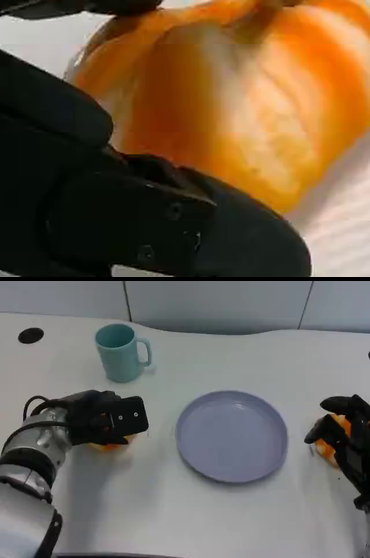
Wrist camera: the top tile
Q1. How far would I have to move to get from the bread @ x=250, y=81 to the spot at x=32, y=235 in a straight line (cm)? Roughly is fine.
A1. ~7cm

Q2. Range to the bread @ x=250, y=81 (cm)? Roughly is fine.
A2. Estimated at 14cm.

Q3. Compute the depth of the spot at x=52, y=274 in camera coordinates. Measure in cm. Roughly is fine.
A3. It's 9cm away.

Q4. is the spot at x=225, y=81 behind the spot at x=18, y=52 depth-wise
(Y/N)
A4. N

